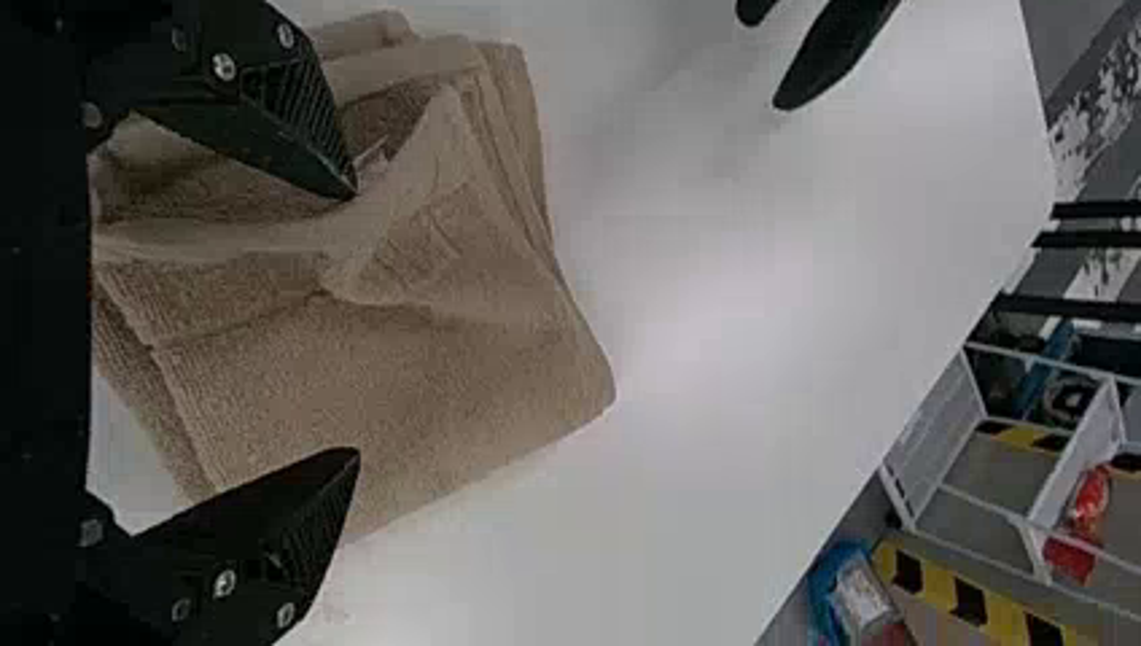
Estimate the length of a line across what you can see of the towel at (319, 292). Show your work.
Physical size ≈ 18.9 cm
Edges: (116, 392), (541, 183)
Size in pixels = sqrt((541 - 116)^2 + (392 - 183)^2) = 474 px
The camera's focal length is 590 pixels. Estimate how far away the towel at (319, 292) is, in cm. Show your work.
Depth = focal length * physical size / size in pixels = 590 * 18.9 / 474 = 23.5 cm
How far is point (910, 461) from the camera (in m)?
1.945
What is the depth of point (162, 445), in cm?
21.9
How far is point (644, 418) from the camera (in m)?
0.366
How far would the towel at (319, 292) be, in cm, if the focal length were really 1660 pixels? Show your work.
Depth = focal length * physical size / size in pixels = 1660 * 18.9 / 474 = 66.2 cm
